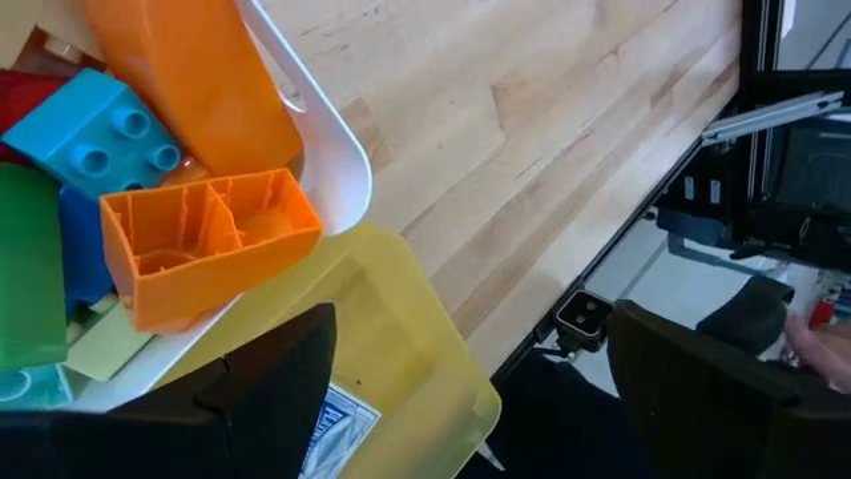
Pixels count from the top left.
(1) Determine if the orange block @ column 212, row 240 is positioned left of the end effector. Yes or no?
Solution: Yes.
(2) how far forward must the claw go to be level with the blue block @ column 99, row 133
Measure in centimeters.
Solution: Looks like 3.3 cm.
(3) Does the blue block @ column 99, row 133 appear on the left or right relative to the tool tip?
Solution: From what I can see, left.
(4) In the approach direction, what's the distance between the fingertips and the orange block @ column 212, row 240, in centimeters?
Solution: 5.0 cm forward.
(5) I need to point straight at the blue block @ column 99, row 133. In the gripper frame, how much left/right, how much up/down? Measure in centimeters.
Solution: Move 10.8 cm left and 4.3 cm up.
